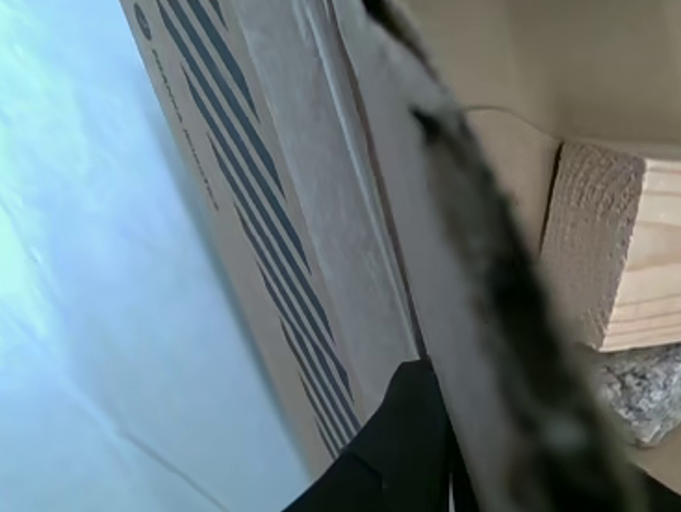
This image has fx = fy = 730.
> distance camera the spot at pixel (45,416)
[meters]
Somewhere near 0.243 meters.
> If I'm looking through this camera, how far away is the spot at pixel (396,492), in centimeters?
6.4 centimeters or so.
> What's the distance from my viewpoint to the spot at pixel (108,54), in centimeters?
Roughly 26.6 centimeters.
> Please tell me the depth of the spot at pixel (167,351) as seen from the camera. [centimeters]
I'd say 25.8 centimeters.
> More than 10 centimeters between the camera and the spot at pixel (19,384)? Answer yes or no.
yes
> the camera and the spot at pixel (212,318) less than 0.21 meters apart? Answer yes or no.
no
